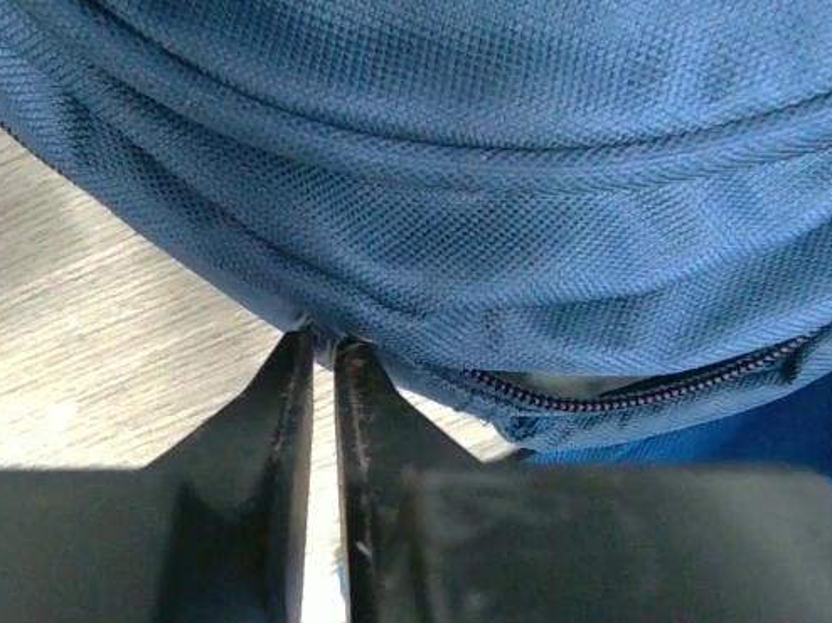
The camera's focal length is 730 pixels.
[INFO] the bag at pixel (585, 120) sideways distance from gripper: 3.3 cm right
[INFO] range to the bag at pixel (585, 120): 8.6 cm
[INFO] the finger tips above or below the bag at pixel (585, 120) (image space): below
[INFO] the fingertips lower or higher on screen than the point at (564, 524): higher
